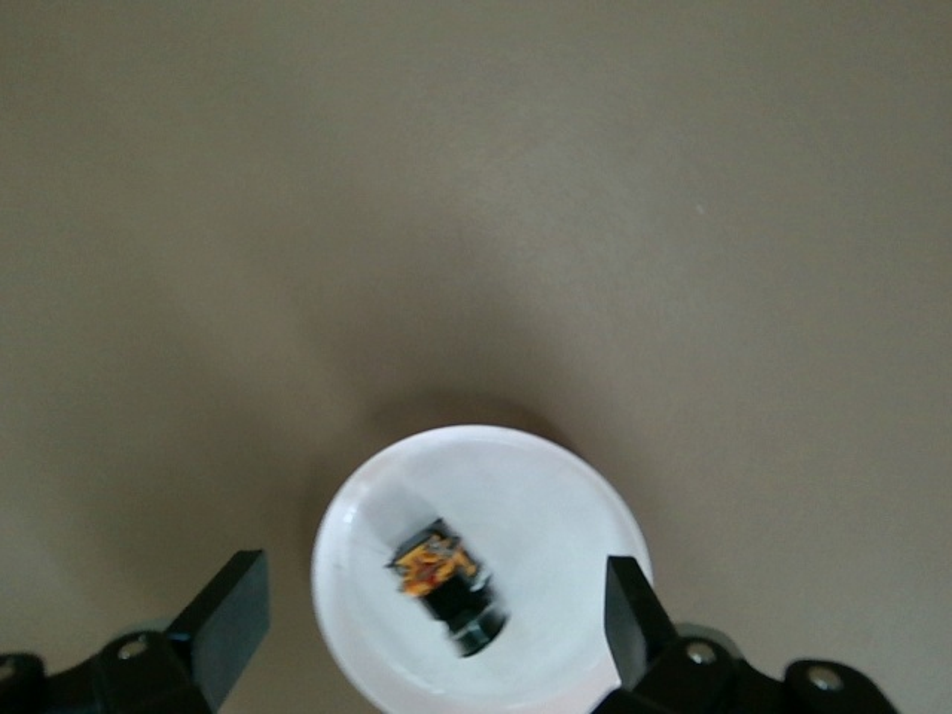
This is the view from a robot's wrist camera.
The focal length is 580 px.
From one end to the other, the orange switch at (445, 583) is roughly 6.6 centimetres.
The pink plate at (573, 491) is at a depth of 31.1 centimetres.
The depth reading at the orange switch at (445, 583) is 29.7 centimetres.
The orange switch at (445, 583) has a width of 3.5 centimetres.
